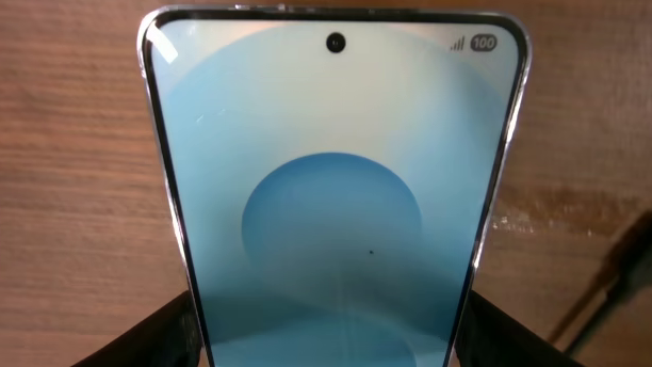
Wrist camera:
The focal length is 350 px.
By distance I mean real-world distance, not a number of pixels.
> What distance is there between the point at <623, 206> and the point at <439, 177>? A rough figure will do.
9 cm.
> closer to camera: the point at <413, 123> or the point at <590, 289>?
The point at <413, 123>.
> How far is the point at <298, 296> from where the picture was taken? A rough figure will do.
8 cm.
> Given the point at <439, 177> and the point at <591, 140>, return the one closer to the camera.
The point at <439, 177>.
> Checking: how far is the point at <179, 352> from my camera right now? A rough figure will do.
8 cm.
> depth of the point at <623, 206>
A rough figure will do.
11 cm.
> Please compute the straight-line distance between the point at <298, 296> and the point at <590, 289>. A rough figure will do.
12 cm.
